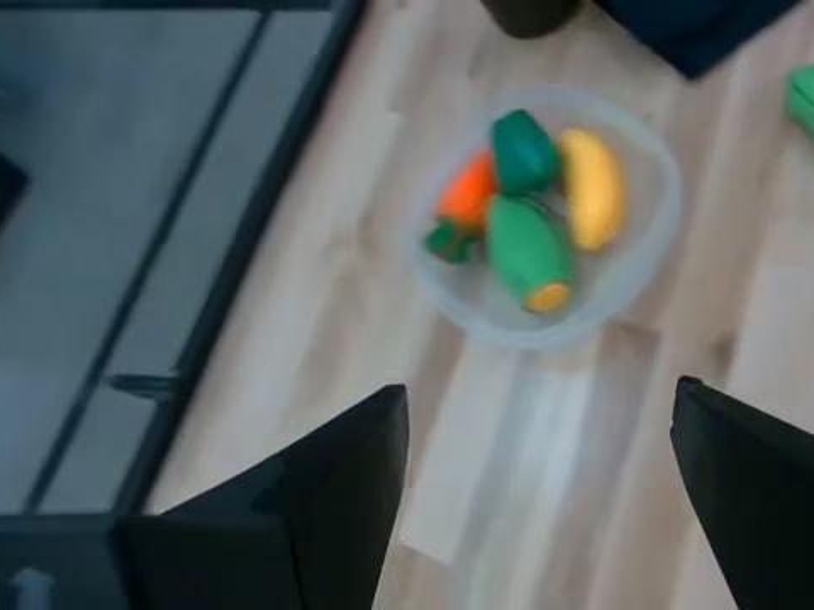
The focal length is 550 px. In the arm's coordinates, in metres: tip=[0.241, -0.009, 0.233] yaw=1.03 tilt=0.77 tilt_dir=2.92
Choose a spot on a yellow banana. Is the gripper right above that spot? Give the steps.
Yellow banana: pixel (590, 168)
Going straight down, the gripper lands at: (624, 485)
Gap right in the image: about -0.002 m
Gap up in the image: about 0.199 m
Image right, in the arm's axes = (cos(yaw), sin(yaw)) = (cos(1.03), sin(1.03)) = (0.515, 0.857)
Image up, in the arm's axes = (-sin(yaw), cos(yaw)) = (-0.857, 0.515)
Move = gap right * image right + gap up * image up = -0.002 * (0.515, 0.857) + 0.199 * (-0.857, 0.515) = (-0.172, 0.101) m
Goal = tip + move = (0.241, -0.009) + (-0.172, 0.101) = (0.069, 0.092) m
Distance to move = sqrt((-0.172)^2 + 0.101^2) = 0.199 m
Lined up (within 0.02 m)? 0.199 >= 0.02, so no
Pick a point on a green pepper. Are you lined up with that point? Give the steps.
Green pepper: pixel (526, 153)
Going straight down, the gripper lands at: (624, 485)
Gap right in the image: about -0.041 m
Gap up in the image: about 0.209 m
Image right, in the arm's axes = (cos(yaw), sin(yaw)) = (cos(1.03), sin(1.03)) = (0.515, 0.857)
Image up, in the arm's axes = (-sin(yaw), cos(yaw)) = (-0.857, 0.515)
Move = gap right * image right + gap up * image up = -0.041 * (0.515, 0.857) + 0.209 * (-0.857, 0.515) = (-0.200, 0.072) m
Goal = tip + move = (0.241, -0.009) + (-0.200, 0.072) = (0.041, 0.063) m
Distance to move = sqrt((-0.200)^2 + 0.072^2) = 0.213 m
Lined up (within 0.02 m)? 0.213 >= 0.02, so no
